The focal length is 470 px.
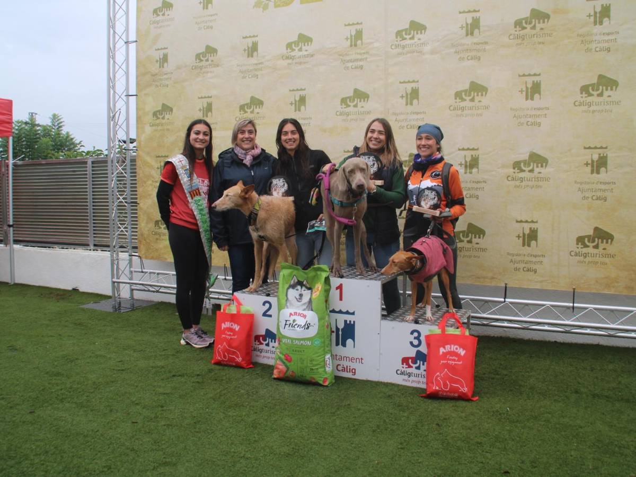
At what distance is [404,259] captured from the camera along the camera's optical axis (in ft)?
10.6

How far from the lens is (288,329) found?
3340mm

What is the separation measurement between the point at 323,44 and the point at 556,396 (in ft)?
12.6

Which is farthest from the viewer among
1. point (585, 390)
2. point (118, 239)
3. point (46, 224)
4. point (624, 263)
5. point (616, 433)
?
point (46, 224)

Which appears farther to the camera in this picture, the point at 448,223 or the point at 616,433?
the point at 448,223

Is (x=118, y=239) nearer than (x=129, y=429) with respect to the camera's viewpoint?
No

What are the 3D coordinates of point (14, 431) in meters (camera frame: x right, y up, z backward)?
(-1.73, -1.10, -2.70)

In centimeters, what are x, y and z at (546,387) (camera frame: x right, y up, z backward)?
(164, -107, -339)

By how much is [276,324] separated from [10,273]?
634 centimetres

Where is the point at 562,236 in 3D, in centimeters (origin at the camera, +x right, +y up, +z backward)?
(217, 2, -421)

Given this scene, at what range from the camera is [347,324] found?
11.5 feet

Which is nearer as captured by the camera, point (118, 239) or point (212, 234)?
point (212, 234)

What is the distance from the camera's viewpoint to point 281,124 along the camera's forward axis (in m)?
3.85

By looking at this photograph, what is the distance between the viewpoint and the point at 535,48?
417cm

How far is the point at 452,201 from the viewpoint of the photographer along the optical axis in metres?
3.73

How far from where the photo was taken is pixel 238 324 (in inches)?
144

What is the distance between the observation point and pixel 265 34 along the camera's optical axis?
5.16m

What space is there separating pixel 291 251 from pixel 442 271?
121 cm

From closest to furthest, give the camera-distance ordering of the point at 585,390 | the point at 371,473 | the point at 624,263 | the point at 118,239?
1. the point at 371,473
2. the point at 585,390
3. the point at 624,263
4. the point at 118,239

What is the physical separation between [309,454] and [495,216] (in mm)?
2886

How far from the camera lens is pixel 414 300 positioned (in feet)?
11.3

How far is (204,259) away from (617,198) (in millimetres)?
3597

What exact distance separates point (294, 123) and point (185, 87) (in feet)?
7.84
